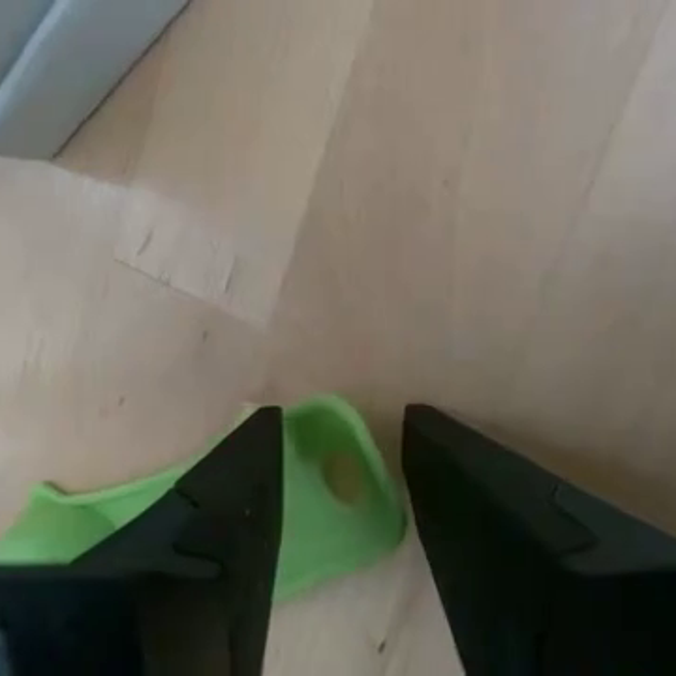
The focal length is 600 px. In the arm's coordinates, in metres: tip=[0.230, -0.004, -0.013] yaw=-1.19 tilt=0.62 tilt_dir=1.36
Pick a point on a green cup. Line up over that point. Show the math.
Green cup: at (314, 507)
Going straight down, the gripper lands at: (353, 435)
Error right in the image ≈ -0.008 m
Error up in the image ≈ -0.015 m
Image right, in the arm's axes = (cos(yaw), sin(yaw)) = (cos(-1.19), sin(-1.19)) = (0.372, -0.928)
Image up, in the arm's axes = (-sin(yaw), cos(yaw)) = (0.928, 0.372)
Move = error right × image right + error up × image up = -0.008 × (0.372, -0.928) + (-0.015) × (0.928, 0.372) = (-0.017, 0.002) m
Goal = tip + move = (0.230, -0.004) + (-0.017, 0.002) = (0.213, -0.002) m
Distance to move = √((-0.017)² + 0.002²) = 0.017 m
Lined up to begin with (within 0.02 m)? 0.017 < 0.02, so yes
